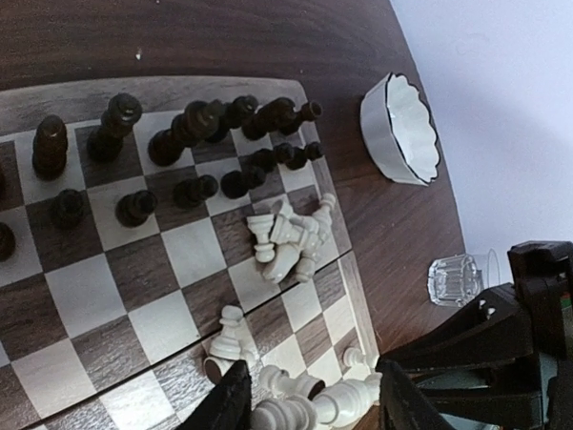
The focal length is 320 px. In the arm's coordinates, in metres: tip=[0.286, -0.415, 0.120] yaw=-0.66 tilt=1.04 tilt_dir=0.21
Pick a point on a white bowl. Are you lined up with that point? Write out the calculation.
White bowl: at (401, 158)
Spot straight below the gripper: (196, 345)
Error right in the picture ~ 0.196 m
Error up in the picture ~ 0.167 m
Picture right, in the arm's axes = (cos(yaw), sin(yaw)) = (cos(-0.66), sin(-0.66)) = (0.790, -0.613)
Picture up, in the arm's axes = (-sin(yaw), cos(yaw)) = (0.613, 0.790)
Move = error right * picture right + error up * picture up = 0.196 * (0.790, -0.613) + 0.167 * (0.613, 0.790) = (0.257, 0.012) m
New position = tip + move = (0.286, -0.415) + (0.257, 0.012) = (0.543, -0.403) m
Distance to move = sqrt(0.257**2 + 0.012**2) = 0.257 m
Lined up (within 0.02 m)? 0.257 >= 0.02, so no
